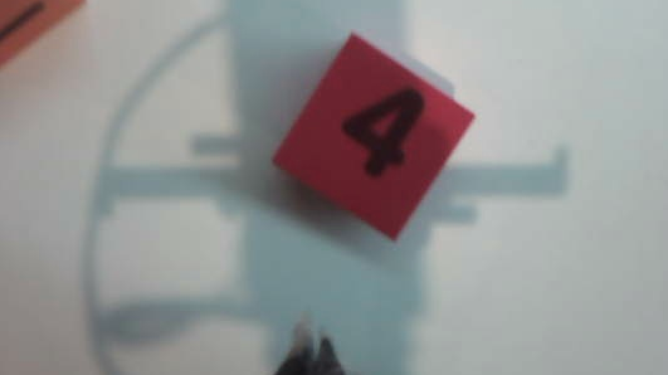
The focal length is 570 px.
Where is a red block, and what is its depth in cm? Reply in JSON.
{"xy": [376, 132], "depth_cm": 19.1}
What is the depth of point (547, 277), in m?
0.249
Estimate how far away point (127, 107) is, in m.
0.238
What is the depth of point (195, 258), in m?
0.245
